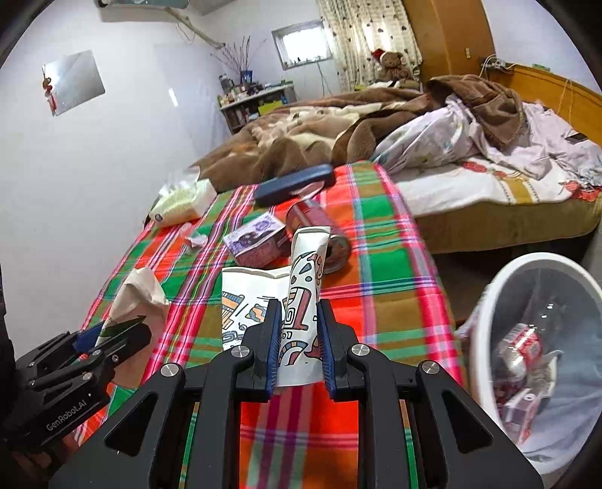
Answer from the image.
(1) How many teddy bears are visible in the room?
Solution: One teddy bear
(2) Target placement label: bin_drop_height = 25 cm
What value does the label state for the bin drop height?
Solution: The label states a bin drop height of 25 cm.
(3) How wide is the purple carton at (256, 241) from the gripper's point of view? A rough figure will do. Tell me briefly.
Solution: Around 66 millimeters across.
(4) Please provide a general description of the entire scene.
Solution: The view shows a bedroom in which black gripper jaws hold a patterned piece of paper packaging above a cloth-covered surface with several discarded-looking items on it. An unmade bed with a brown blanket stands behind it, and a lined waste bin containing refuse is on the right. A second robotic gripper is visible at the left edge.
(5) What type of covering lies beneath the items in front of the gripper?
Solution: The items rest on a brightly coloured plaid cloth.
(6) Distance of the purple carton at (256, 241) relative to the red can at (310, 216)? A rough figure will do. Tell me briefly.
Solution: About 68 millimeters, straight-line.
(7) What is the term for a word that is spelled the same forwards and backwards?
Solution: Such a word is called a palindrome.
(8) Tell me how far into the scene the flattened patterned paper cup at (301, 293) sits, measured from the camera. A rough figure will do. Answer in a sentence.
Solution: It's 100 millimeters away.
